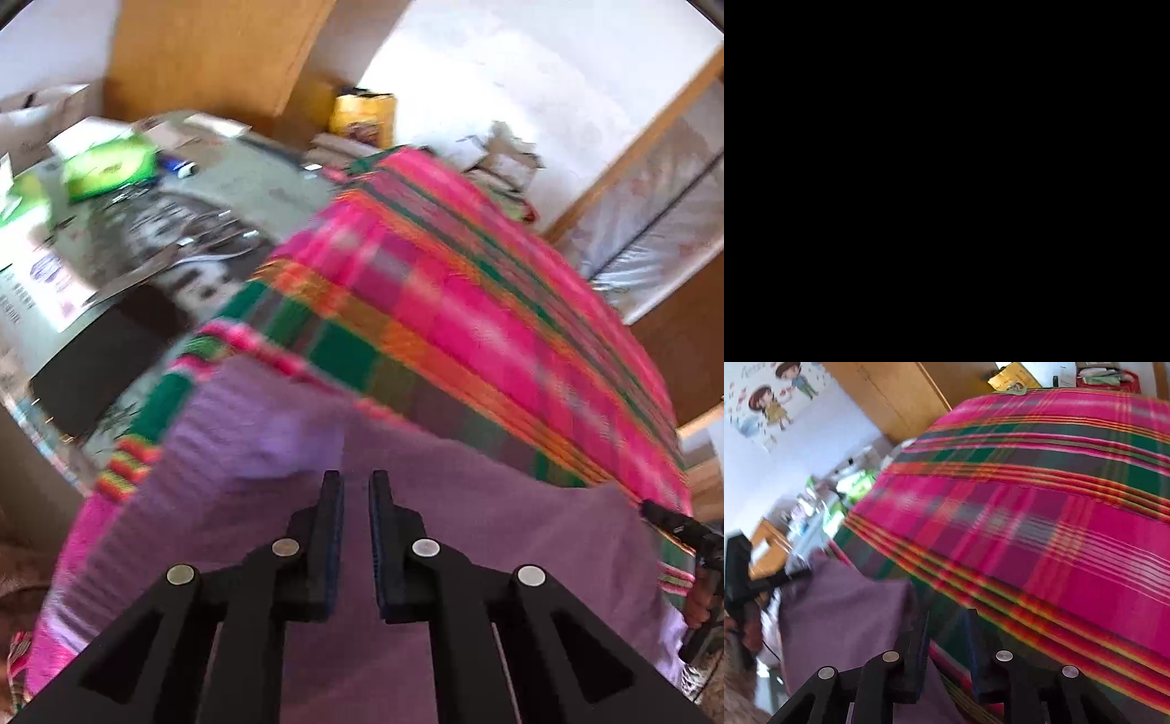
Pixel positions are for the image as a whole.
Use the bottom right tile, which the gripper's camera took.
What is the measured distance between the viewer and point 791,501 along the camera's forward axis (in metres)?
1.229

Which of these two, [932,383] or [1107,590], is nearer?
[1107,590]

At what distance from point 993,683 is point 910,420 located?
136.6 cm

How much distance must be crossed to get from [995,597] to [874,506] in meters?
0.276

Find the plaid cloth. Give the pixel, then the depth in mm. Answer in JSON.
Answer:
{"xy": [1071, 529], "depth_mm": 149}

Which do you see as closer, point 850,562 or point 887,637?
point 887,637

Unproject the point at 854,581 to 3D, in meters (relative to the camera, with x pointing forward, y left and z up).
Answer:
(0.230, 0.108, -0.044)

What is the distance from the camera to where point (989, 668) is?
70mm

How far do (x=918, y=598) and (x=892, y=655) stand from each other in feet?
0.381

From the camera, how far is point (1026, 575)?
0.150 metres

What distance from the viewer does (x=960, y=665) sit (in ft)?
0.442

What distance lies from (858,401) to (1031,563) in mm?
1655

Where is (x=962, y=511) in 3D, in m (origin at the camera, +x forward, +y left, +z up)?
(0.227, -0.016, 0.034)

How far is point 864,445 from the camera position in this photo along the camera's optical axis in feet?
4.788

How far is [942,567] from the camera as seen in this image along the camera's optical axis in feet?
0.644

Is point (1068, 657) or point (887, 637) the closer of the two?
point (1068, 657)

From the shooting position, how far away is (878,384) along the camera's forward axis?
951 millimetres

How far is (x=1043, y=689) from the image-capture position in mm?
59
